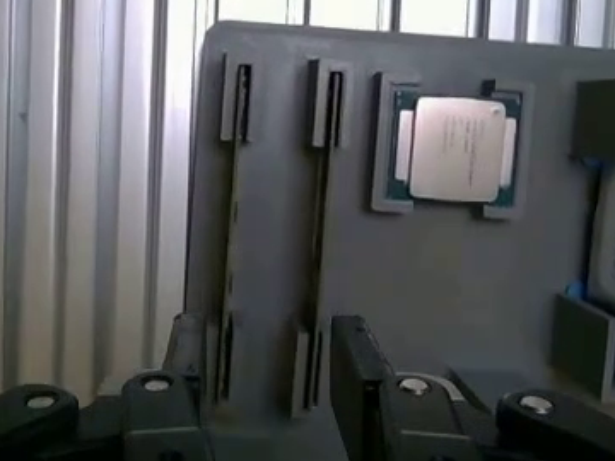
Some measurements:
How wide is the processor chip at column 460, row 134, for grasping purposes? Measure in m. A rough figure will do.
That'd be about 0.04 m.
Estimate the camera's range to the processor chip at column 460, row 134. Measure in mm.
Looks like 274 mm.
